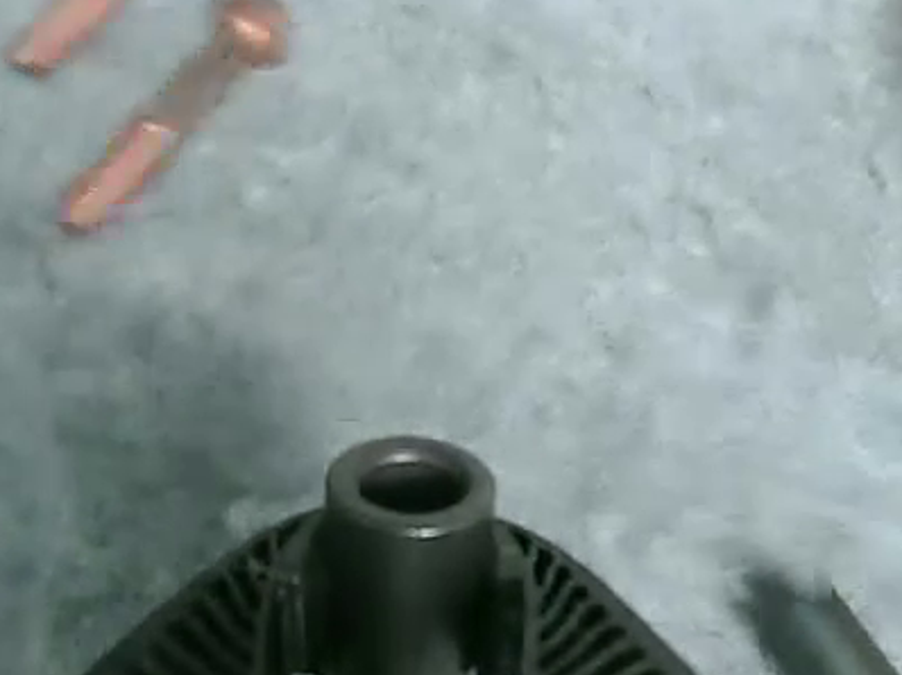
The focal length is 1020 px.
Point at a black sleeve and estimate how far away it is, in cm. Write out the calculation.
Position in the image: (406, 551)
Endpoints: (305, 597), (493, 607)
Apparent span = √((493 - 305)² + (607 - 597)²) = 188 px
Actual span ≈ 2.1 cm
Depth = focal length × actual span / apparent span = 1020 × 2.1 / 188 = 11.4 cm
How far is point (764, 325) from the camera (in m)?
0.245
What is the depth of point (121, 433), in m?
0.200
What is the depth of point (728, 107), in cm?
27.9
